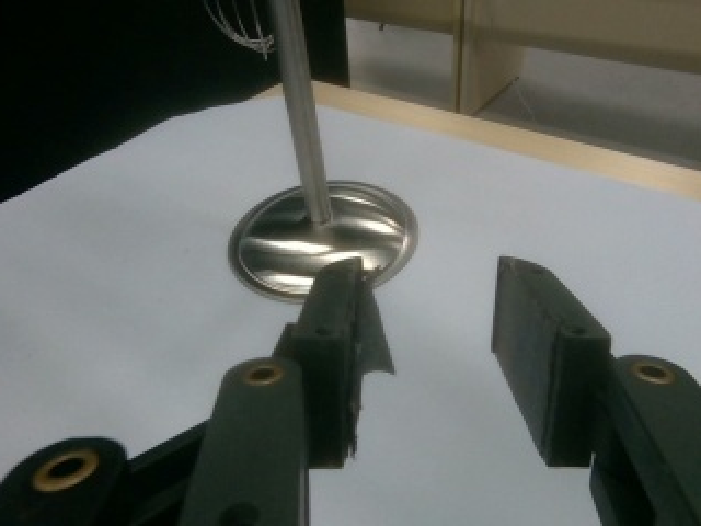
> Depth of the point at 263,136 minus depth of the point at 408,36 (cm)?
-182.0cm
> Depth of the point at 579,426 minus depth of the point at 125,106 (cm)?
-45.4cm
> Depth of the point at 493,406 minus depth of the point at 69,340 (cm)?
-6.5cm
